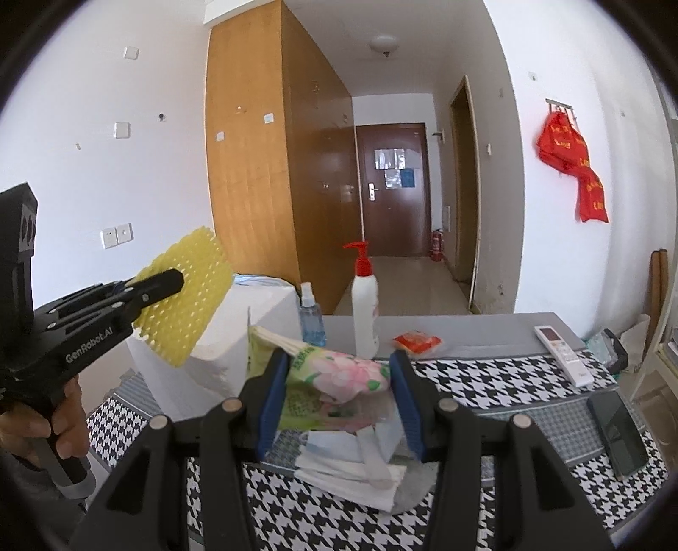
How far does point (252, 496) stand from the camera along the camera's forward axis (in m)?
0.20

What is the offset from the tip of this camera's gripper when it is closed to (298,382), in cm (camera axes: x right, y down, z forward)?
(-1.8, 0.2, -2.8)

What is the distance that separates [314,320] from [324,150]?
1.95 meters

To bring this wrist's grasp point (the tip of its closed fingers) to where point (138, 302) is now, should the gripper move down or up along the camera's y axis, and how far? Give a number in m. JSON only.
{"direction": "up", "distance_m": 0.027}

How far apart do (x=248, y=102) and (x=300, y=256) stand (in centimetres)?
104.9

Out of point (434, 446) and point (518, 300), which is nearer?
point (434, 446)

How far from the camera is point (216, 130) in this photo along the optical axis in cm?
130.6

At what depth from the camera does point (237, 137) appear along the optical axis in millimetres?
1303

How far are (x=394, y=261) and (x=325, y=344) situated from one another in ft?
10.76

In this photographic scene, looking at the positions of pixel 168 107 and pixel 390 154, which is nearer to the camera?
pixel 168 107

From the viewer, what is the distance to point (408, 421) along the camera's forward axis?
7.9 centimetres

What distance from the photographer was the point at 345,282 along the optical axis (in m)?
2.75

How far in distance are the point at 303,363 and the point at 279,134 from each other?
4.919 ft

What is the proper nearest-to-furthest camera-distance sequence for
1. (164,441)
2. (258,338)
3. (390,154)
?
(164,441), (258,338), (390,154)

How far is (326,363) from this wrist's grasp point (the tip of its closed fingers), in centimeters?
2.5

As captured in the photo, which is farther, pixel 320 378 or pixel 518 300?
pixel 518 300

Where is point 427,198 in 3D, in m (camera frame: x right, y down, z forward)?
(1.284, -1.311, 3.469)

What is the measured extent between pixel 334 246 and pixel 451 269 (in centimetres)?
158.3

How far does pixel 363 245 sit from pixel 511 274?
128.1cm

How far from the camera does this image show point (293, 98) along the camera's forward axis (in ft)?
4.25

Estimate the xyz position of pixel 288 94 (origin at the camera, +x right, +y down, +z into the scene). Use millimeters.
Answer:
(-306, -1169, 1228)

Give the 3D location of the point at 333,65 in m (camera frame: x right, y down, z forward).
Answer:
(-0.068, -2.470, 2.088)

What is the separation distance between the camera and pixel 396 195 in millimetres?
3559

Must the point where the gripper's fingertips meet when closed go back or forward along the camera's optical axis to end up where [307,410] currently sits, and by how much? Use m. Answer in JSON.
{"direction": "back", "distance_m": 0.022}

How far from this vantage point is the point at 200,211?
1.41 meters

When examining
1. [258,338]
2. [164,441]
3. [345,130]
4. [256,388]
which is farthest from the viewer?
[345,130]

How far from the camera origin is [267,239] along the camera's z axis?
151.3cm
